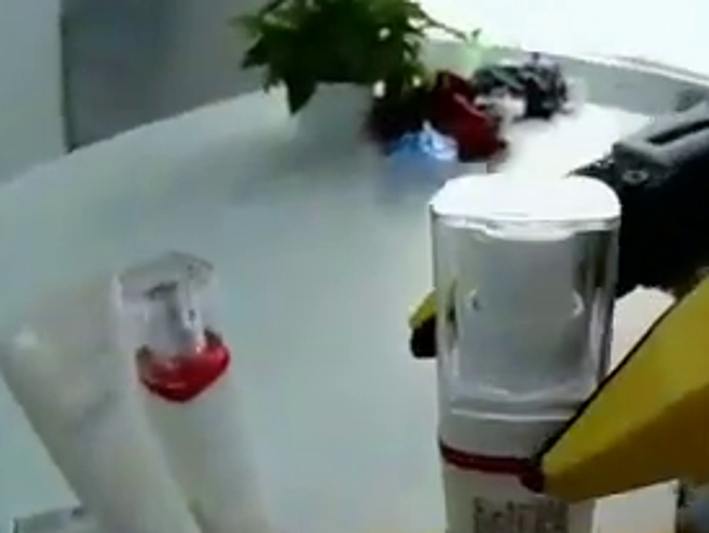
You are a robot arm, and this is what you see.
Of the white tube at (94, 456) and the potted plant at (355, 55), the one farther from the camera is the potted plant.
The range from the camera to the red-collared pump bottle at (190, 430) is 9 inches.
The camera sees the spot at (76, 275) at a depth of 23 inches.
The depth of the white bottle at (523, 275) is 3 inches.
